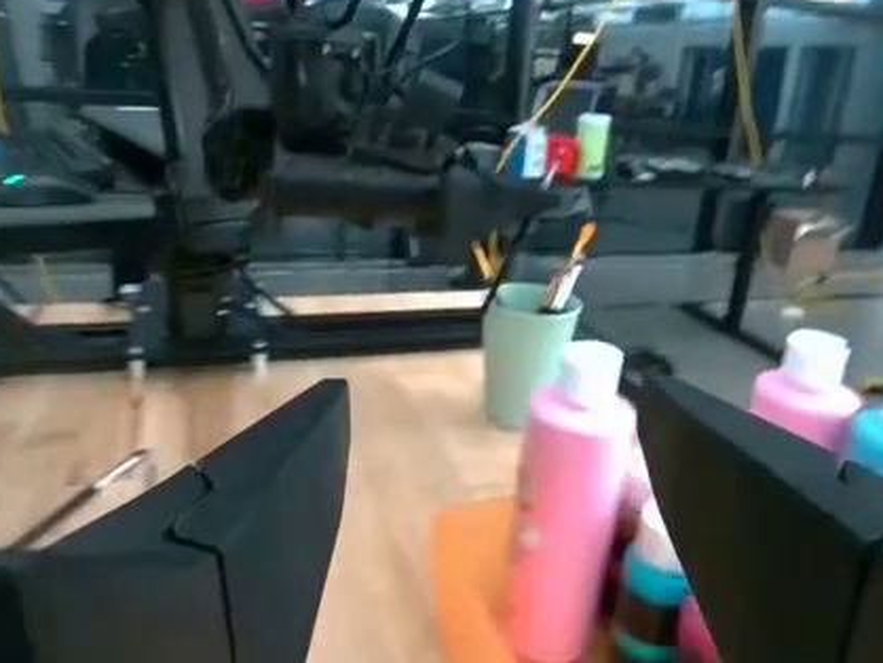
In the plane perpendicular to the gripper's axis, the tool must move to align with the tall pink bottle located at 805,400 by 0.17 meters to the right and 0.12 meters down.
The fingertips would draw level with the tall pink bottle located at 805,400 after a forward move of 0.20 meters.
